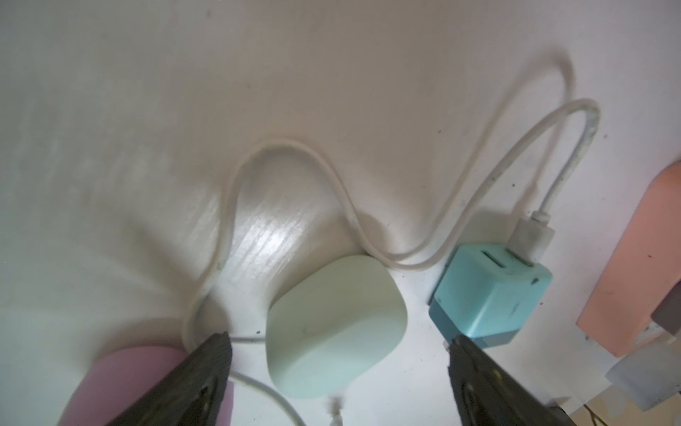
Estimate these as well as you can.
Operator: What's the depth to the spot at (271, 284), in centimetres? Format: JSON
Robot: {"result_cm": 9.5}
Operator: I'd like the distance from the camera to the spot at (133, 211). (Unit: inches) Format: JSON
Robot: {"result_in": 2.7}
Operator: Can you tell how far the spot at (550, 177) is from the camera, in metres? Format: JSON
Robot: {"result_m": 0.113}
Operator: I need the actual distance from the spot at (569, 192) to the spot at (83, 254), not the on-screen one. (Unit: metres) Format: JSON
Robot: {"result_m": 0.203}
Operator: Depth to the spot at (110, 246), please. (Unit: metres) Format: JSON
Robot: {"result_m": 0.070}
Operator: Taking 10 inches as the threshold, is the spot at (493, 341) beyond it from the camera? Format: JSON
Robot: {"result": false}
